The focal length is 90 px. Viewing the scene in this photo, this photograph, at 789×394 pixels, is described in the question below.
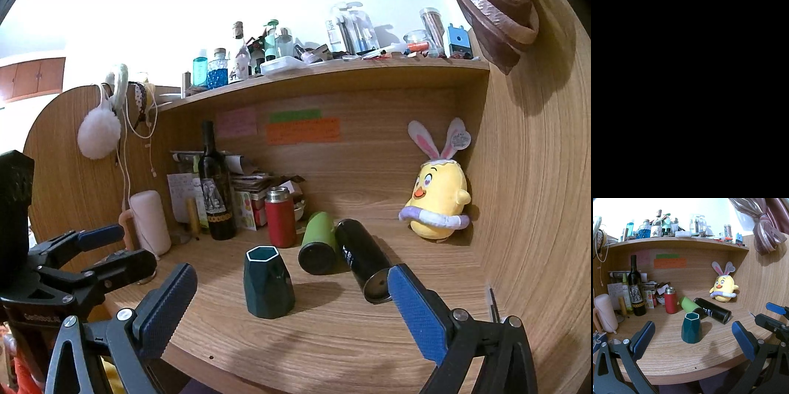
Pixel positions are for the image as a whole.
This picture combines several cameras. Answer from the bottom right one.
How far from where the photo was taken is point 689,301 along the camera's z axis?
449mm

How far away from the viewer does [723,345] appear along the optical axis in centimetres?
25.9

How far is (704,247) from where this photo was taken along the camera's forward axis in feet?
1.673

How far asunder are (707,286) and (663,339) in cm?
48.1

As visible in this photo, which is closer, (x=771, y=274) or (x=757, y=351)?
(x=757, y=351)

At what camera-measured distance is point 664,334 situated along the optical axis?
0.310 meters

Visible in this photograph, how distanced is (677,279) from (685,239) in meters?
0.303

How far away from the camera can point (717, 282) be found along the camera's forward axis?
581mm

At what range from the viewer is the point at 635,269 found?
1.156ft

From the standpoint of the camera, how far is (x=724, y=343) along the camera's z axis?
0.874 ft

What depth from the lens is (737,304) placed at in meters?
0.558

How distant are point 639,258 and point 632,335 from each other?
0.439m

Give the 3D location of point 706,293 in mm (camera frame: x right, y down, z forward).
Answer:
(110, -17, 669)

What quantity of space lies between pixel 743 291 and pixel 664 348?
514 millimetres

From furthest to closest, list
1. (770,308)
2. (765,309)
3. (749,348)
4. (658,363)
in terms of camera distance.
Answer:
1. (765,309)
2. (658,363)
3. (770,308)
4. (749,348)

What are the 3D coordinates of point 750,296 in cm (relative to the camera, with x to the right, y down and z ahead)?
(33.7, 0.3, 45.2)

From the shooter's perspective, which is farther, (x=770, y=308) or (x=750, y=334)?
(x=770, y=308)
